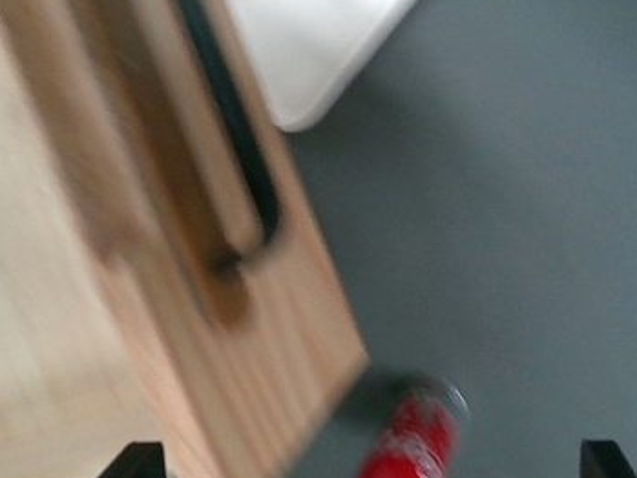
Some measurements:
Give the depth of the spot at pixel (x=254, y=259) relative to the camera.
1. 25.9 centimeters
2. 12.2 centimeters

1. 25.9 centimeters

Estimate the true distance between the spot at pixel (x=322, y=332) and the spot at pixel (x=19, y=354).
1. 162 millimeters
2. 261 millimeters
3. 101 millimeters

1. 162 millimeters

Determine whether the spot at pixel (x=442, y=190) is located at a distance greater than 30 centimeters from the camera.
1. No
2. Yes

2. Yes

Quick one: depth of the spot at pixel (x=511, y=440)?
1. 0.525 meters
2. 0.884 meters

1. 0.525 meters

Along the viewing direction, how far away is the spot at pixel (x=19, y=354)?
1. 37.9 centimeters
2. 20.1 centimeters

1. 37.9 centimeters

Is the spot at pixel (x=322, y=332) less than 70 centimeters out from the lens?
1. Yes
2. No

1. Yes

